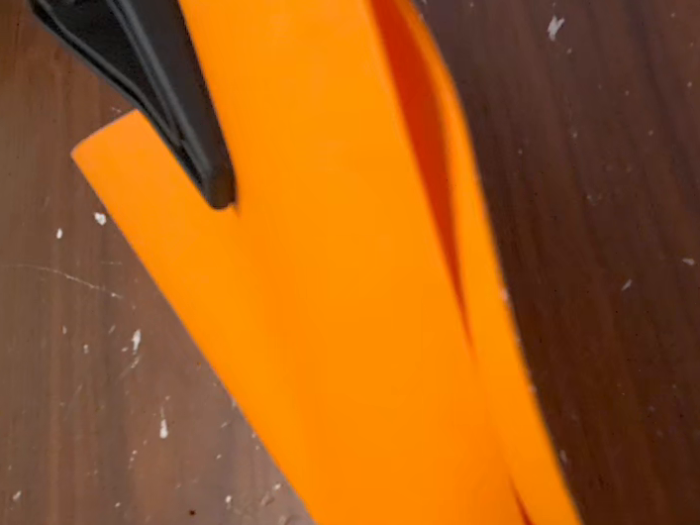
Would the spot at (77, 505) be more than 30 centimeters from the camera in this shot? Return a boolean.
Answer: False
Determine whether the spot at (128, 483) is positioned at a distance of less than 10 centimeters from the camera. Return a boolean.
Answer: False
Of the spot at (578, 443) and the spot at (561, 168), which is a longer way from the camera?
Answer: The spot at (561, 168)
